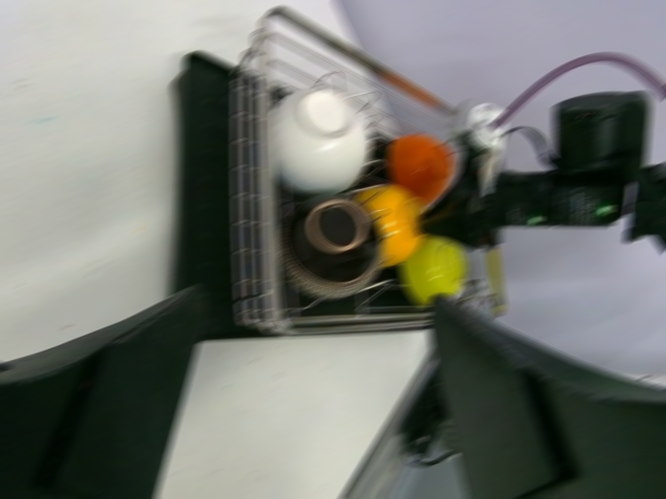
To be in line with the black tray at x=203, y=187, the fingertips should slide 0.126 m to the left.
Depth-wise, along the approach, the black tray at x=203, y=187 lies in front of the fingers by 0.228 m.
